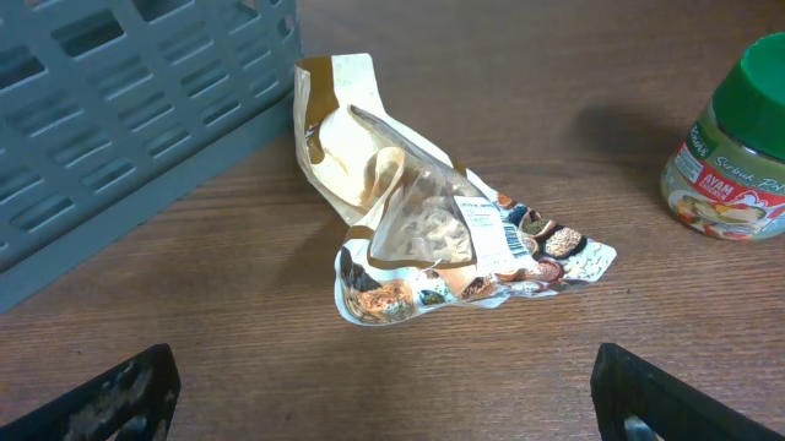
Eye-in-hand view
<question>What's the image-vertical offset of the jar from the gripper's line in the wrist camera?</question>
<answer>The up/down offset of the jar from the tool axis, in the gripper's frame, is 1.1cm up.</answer>
<question>What lateral offset do the fingertips have to make up to be aligned with the jar?</question>
<answer>The horizontal offset in the image from the tool tip to the jar is 16.3cm right.</answer>
